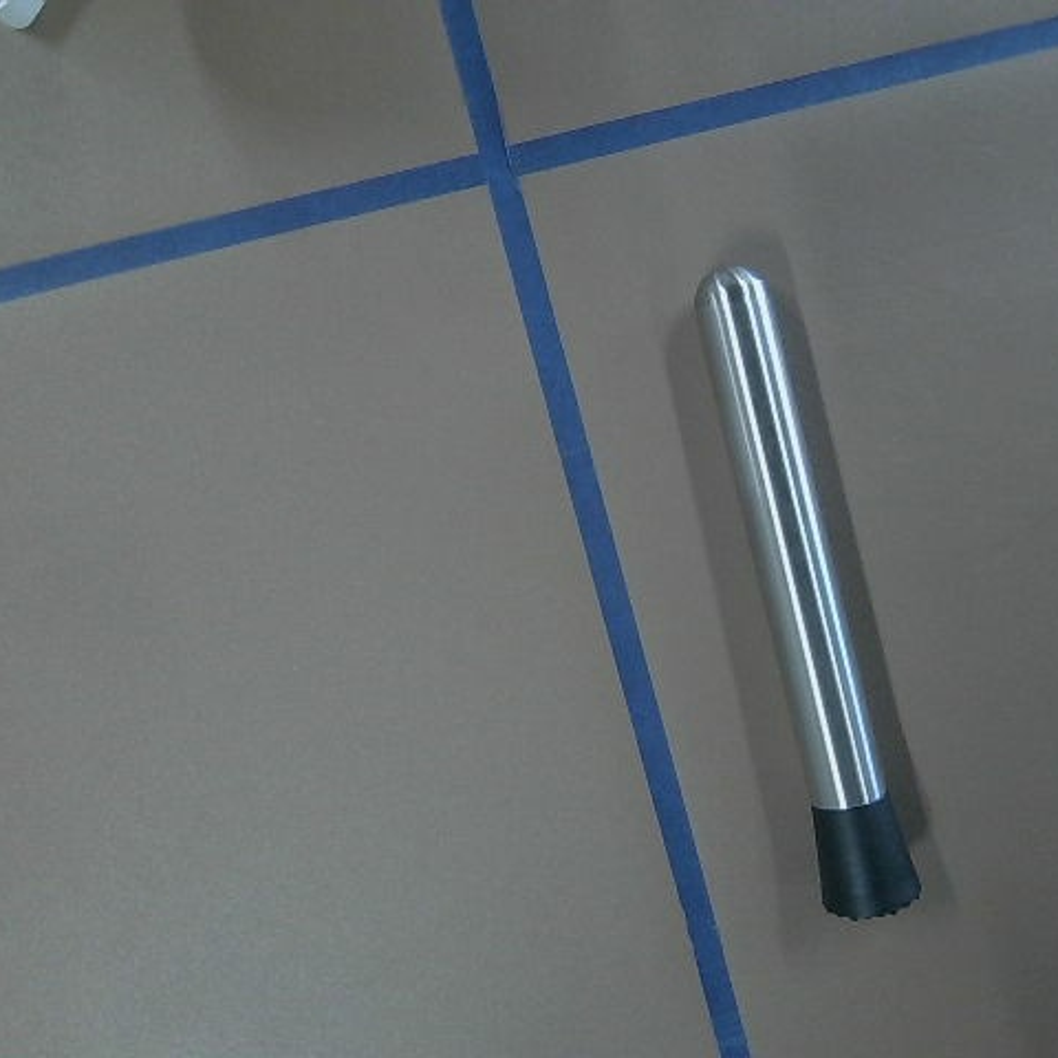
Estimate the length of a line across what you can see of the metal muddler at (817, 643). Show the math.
Physical span ~ 20.6 cm
Edge pixels: (737, 268), (876, 915)
Span in the image = sqrt((876 - 737)**2 + (915 - 268)**2) = 662 px
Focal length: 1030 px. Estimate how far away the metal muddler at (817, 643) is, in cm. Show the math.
Depth = focal length * physical span / span in the image = 1030 * 20.6 / 662 = 32.1 cm
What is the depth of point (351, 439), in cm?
32.5
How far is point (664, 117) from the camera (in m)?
0.327
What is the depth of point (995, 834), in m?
0.351
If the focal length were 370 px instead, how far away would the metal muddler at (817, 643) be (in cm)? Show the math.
Depth = focal length * physical span / span in the image = 370 * 20.6 / 662 = 11.5 cm
